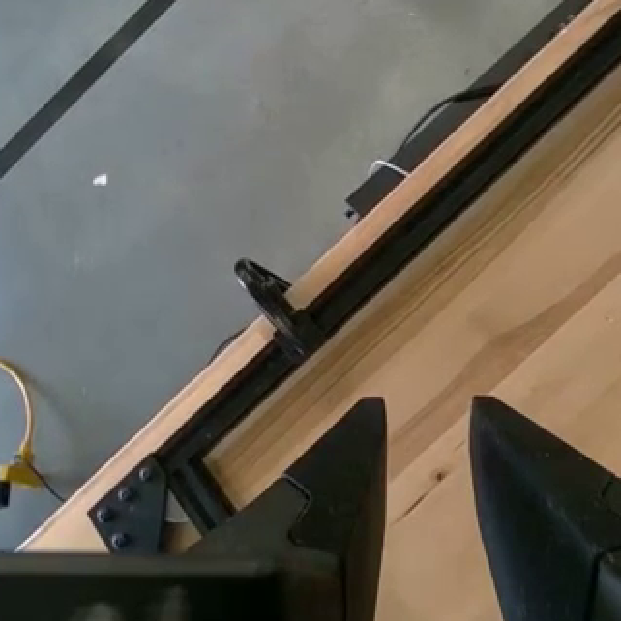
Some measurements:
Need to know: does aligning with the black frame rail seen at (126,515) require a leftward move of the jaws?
Yes.
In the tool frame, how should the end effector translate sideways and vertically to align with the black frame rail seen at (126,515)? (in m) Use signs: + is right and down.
[-0.174, 0.202]
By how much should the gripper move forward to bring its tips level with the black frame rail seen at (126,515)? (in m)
0.239
